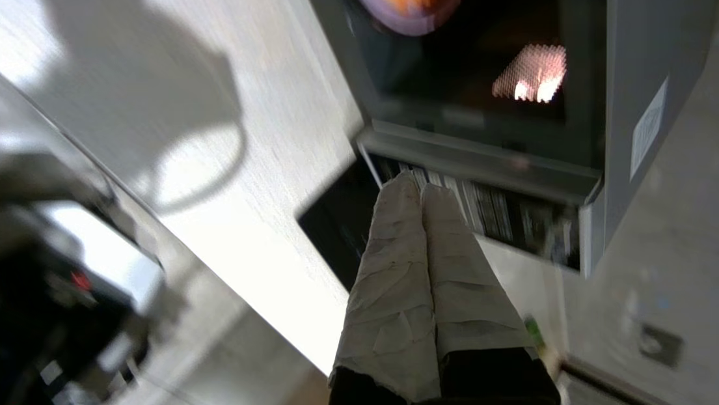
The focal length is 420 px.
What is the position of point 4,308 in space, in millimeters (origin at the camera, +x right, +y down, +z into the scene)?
(-723, 217, 893)

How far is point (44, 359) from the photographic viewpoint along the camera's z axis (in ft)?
3.125

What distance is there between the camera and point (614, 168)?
34.2cm

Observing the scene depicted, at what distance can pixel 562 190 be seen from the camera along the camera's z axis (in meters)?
0.337

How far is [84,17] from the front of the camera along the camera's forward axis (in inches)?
12.17

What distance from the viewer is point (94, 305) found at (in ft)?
3.270

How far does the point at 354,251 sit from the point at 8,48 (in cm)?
39.5

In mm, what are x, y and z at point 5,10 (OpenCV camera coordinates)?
(-223, -120, 281)

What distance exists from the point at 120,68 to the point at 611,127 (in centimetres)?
36.9

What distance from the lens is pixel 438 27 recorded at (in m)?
0.445

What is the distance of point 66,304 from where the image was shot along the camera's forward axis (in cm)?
96.3

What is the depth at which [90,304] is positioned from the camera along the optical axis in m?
0.990

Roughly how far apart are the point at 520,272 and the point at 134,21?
1103 mm

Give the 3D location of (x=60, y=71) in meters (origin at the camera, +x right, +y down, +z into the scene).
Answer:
(-0.209, -0.092, 0.308)

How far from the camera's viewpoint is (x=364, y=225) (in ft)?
1.866
